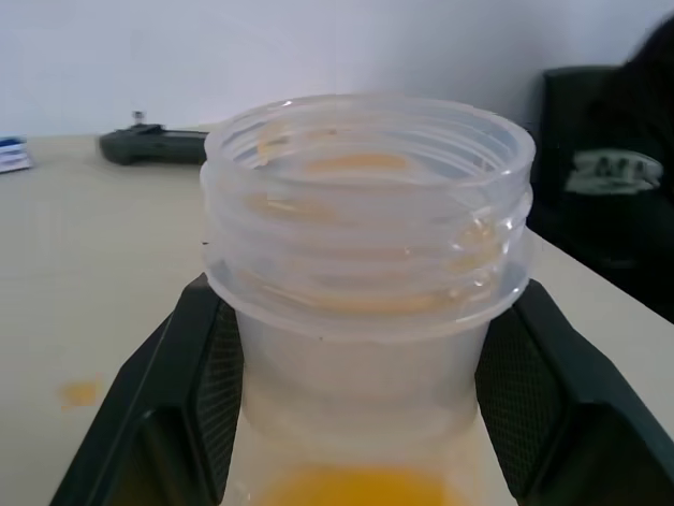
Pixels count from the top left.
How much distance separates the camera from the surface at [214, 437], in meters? 0.063 m
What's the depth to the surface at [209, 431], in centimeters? 6.1 cm
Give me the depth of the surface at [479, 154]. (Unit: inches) 3.0 in
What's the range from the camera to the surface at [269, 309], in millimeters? 64 mm
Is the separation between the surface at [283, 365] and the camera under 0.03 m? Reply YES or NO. NO
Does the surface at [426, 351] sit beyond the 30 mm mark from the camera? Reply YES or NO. YES
